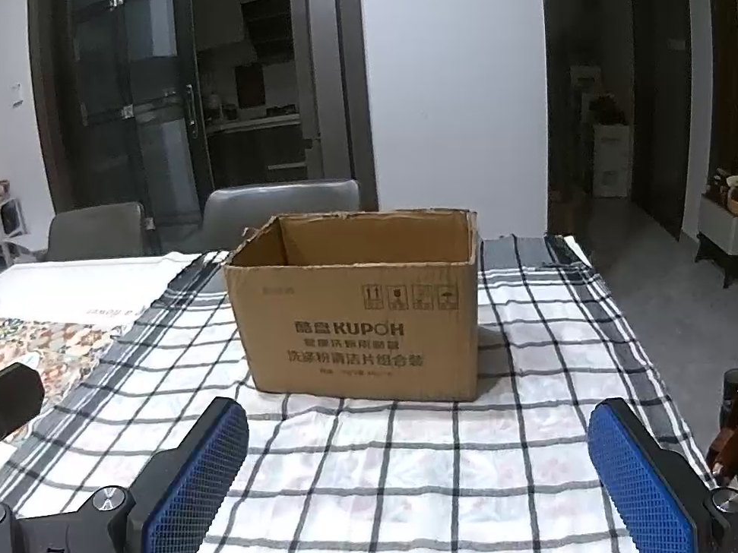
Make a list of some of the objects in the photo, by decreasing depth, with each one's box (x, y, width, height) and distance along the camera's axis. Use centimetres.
1. gray chair: [44, 202, 101, 59]; 94.2 cm
2. gray chair: [198, 179, 162, 72]; 93.6 cm
3. brown cardboard box: [224, 210, 254, 190]; 40.7 cm

